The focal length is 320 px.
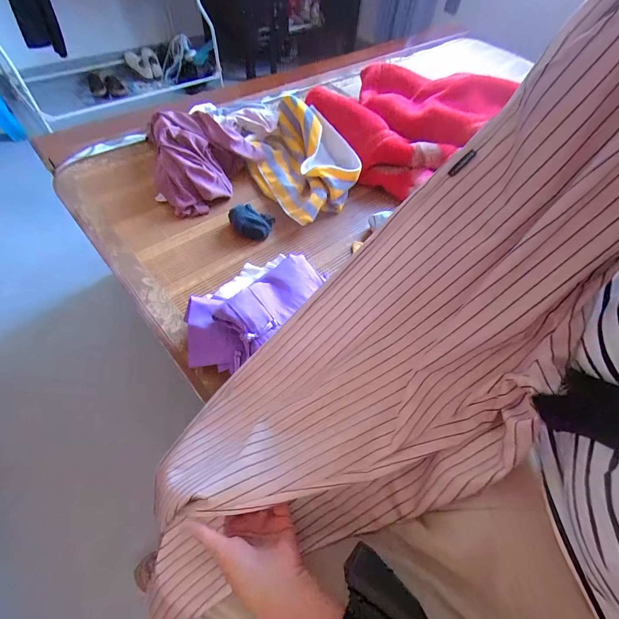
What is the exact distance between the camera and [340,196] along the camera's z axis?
0.716m

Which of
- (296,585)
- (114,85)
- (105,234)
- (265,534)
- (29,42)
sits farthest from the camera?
(114,85)

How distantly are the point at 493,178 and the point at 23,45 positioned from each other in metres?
2.508

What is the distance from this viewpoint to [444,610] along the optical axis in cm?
29.2

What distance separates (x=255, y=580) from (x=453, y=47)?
2001 millimetres

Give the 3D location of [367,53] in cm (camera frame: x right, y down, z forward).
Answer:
(22.5, -98.4, 122.4)

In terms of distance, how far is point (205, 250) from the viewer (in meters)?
0.654

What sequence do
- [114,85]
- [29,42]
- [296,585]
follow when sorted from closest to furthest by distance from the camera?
[296,585] → [29,42] → [114,85]

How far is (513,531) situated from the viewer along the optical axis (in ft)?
0.850

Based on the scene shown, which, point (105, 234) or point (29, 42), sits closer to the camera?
point (105, 234)

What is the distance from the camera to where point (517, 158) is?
0.796ft

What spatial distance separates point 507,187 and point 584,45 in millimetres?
88

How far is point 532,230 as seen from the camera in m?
0.247

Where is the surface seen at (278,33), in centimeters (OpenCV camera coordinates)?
(-19.5, -175.8, 202.5)

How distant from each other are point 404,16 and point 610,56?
250.7cm

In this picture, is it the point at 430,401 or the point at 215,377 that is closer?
the point at 430,401

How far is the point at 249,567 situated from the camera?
28.9 cm

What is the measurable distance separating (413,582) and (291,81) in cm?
130.1

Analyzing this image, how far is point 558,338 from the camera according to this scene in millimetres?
247

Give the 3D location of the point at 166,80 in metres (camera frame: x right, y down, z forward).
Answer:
(-0.909, -1.447, 2.016)

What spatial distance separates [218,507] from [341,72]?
1308mm

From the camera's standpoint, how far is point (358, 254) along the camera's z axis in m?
0.351

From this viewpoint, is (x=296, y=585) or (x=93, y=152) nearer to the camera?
(x=296, y=585)
